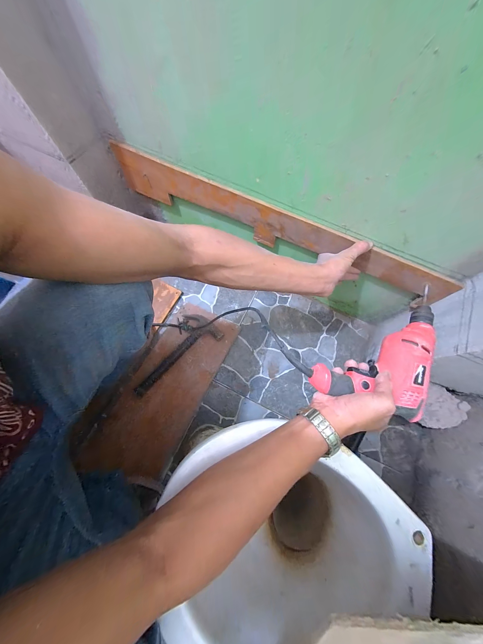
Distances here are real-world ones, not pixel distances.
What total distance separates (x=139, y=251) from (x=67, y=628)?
0.305 m

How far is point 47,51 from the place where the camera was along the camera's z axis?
0.400 metres

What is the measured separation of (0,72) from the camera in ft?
1.127

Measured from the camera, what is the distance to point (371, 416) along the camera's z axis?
0.271m

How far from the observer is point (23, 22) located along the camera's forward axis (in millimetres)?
368

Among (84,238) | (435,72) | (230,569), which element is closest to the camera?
(84,238)

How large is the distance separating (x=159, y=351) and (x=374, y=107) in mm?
650

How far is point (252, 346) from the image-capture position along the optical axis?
0.622 meters

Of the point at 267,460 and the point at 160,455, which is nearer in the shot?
the point at 267,460

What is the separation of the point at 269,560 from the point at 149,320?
45.3cm

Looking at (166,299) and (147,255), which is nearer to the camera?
(147,255)

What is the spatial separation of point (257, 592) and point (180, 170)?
80.7 cm

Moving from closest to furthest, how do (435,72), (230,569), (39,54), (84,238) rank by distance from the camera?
(84,238), (435,72), (230,569), (39,54)

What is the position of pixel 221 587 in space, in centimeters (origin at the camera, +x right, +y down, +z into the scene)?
(-3.2, 41.8, 32.1)

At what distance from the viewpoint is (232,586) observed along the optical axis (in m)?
0.322

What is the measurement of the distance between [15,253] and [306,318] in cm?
61.5

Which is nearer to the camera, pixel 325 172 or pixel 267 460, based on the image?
pixel 267 460

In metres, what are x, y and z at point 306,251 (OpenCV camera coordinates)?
(0.159, -0.172, 0.498)

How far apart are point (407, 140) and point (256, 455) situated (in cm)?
46.2

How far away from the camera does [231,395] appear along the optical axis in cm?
58.4

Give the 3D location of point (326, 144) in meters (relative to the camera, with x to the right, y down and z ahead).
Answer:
(0.131, -0.274, 0.316)

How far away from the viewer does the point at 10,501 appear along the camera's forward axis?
10.41 inches

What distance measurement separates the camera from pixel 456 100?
22.9 centimetres
